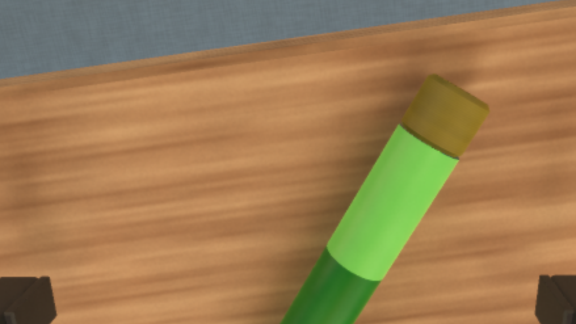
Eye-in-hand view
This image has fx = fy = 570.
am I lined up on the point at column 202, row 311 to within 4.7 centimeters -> yes
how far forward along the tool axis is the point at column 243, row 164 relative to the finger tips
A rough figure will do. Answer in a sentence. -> Only counting the approach direction, the point at column 243, row 164 is forward of the fingertip plane by 1 centimeter.
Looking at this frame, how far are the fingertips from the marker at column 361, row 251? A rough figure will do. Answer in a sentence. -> The distance separating the marker at column 361, row 251 from the fingertips is 2 centimeters.
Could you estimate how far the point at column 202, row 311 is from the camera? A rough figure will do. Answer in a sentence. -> Seen from the camera, the point at column 202, row 311 lies at a depth of 14 centimeters.
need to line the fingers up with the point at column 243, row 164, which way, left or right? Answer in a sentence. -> For alignment with the point at column 243, row 164, the direction of travel is left.
